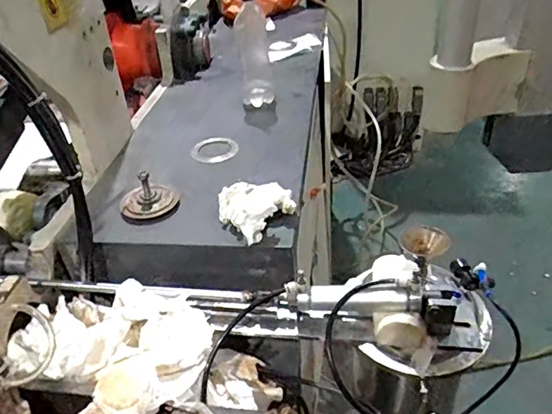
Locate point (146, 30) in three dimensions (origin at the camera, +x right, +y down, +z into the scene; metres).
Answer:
(-0.389, -0.528, 1.431)

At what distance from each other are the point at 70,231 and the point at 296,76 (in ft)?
2.52

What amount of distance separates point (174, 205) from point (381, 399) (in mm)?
986

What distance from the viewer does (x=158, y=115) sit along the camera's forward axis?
3.624 ft

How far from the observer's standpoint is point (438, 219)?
7.796 feet

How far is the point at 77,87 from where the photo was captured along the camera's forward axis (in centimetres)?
85.4

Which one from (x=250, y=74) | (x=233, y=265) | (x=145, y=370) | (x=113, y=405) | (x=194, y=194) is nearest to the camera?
(x=113, y=405)

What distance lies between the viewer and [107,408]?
0.48 metres

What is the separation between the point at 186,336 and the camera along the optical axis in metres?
0.69

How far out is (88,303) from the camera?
0.75 meters

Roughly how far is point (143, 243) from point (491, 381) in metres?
1.29

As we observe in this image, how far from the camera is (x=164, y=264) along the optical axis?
803 millimetres

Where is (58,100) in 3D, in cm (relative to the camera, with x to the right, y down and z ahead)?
(-37.1, -18.2, 80.9)

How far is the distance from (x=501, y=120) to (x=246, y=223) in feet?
1.47

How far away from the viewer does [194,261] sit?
791mm

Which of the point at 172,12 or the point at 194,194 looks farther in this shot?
the point at 172,12

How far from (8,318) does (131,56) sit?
959 millimetres

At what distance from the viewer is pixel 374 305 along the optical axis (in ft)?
2.33

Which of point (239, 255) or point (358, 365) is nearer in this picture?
point (239, 255)

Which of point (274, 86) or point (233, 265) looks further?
point (274, 86)

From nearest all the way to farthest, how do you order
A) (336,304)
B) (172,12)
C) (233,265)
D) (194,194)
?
1. (336,304)
2. (233,265)
3. (194,194)
4. (172,12)

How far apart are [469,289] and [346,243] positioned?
3.936ft

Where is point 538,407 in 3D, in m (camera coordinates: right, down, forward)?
(0.873, 0.668, 1.646)
